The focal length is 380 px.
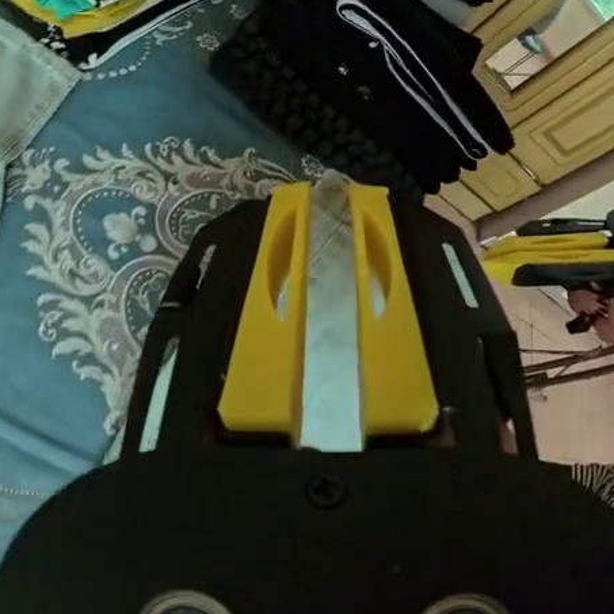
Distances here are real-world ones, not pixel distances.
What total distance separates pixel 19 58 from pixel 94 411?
637 mm

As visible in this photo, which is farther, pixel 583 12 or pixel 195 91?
pixel 583 12

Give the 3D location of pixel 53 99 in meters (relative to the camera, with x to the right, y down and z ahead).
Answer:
(-0.468, -0.338, 0.528)

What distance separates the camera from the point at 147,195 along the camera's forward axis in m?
0.609

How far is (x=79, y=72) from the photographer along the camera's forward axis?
558 millimetres

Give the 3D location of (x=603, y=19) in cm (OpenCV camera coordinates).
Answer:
(158.3, -138.0, 121.2)

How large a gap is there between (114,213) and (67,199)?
0.083 m

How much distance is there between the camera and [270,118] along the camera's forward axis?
0.768 m

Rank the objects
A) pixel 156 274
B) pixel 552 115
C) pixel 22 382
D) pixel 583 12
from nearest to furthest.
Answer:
1. pixel 22 382
2. pixel 156 274
3. pixel 583 12
4. pixel 552 115

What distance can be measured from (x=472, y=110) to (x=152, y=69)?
68.4cm

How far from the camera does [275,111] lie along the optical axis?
75.3 cm

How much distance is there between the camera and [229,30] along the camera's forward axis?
2.545 feet

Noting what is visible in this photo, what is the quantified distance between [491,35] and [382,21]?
5.031 feet

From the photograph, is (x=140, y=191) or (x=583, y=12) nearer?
(x=140, y=191)

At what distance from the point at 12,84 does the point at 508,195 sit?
2.799 m

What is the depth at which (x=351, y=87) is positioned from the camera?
689 mm

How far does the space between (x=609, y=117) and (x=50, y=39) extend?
265.6 cm

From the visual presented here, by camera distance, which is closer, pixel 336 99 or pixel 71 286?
pixel 71 286

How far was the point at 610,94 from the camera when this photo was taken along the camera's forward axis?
151.0 cm

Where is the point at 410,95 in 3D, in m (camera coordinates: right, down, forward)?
(0.214, -0.426, 0.681)

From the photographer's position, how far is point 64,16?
0.470 meters

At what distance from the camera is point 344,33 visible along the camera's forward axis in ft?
1.947

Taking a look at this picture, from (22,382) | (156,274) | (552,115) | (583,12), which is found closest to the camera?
(22,382)
